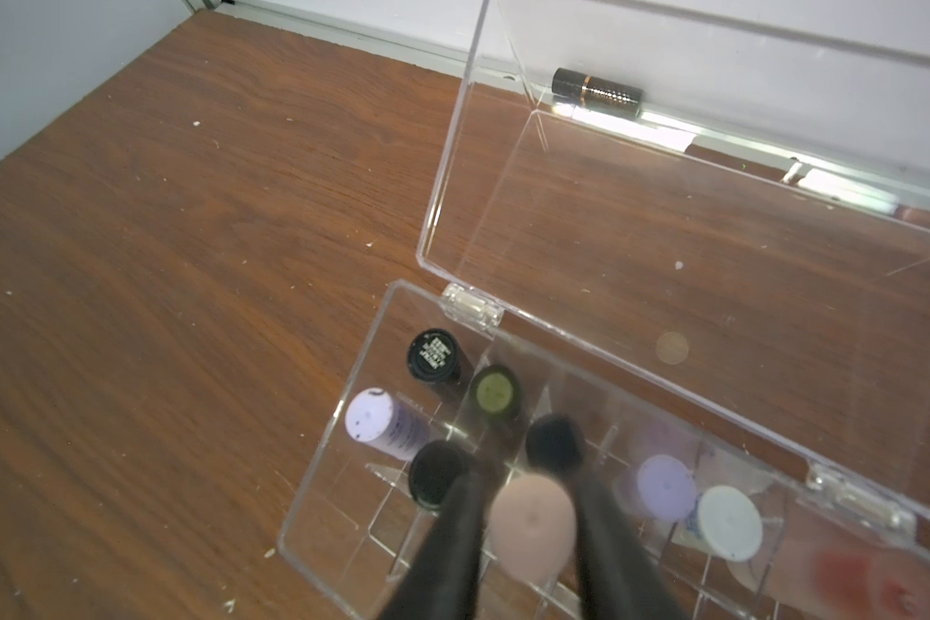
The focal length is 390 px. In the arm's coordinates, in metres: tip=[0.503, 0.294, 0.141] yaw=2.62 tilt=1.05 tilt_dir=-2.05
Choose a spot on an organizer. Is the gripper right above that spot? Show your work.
Organizer: pixel (327, 553)
Spot straight below the gripper: (513, 496)
Offset right in the picture ≈ -0.101 m
Offset up in the picture ≈ -0.012 m
Picture right, in the arm's axes = (cos(yaw), sin(yaw)) = (cos(2.62), sin(2.62)) = (-0.867, 0.498)
Picture up, in the arm's axes = (-sin(yaw), cos(yaw)) = (-0.498, -0.867)
Move = offset right * picture right + offset up * picture up = -0.101 * (-0.867, 0.498) + (-0.012) * (-0.498, -0.867) = (0.094, -0.040) m
Goal = tip + move = (0.503, 0.294) + (0.094, -0.040) = (0.597, 0.254) m
Length of the move = sqrt(0.094^2 + (-0.040)^2) = 0.102 m
Lined up (within 0.02 m)? 0.102 >= 0.02, so no
